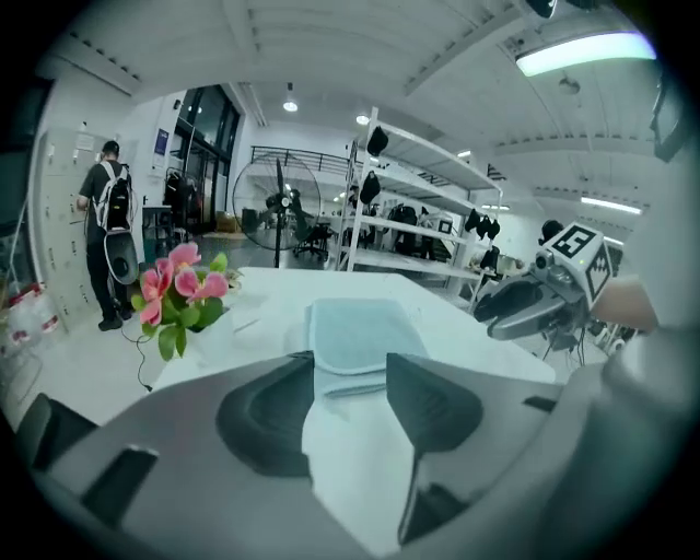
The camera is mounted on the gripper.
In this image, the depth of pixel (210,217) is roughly 3.91m.
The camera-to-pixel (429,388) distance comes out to 0.06m.
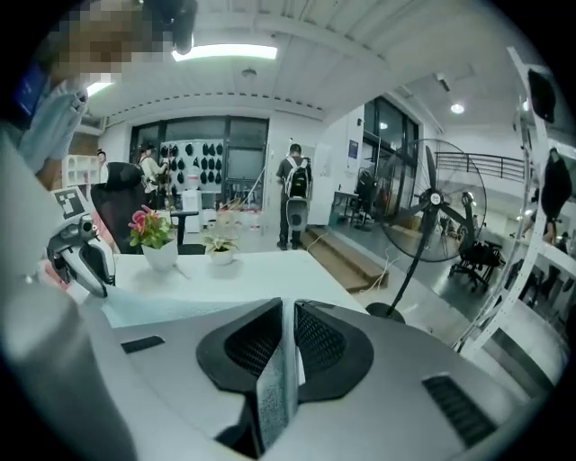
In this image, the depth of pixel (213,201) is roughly 2.89m.
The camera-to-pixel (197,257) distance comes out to 0.35m.
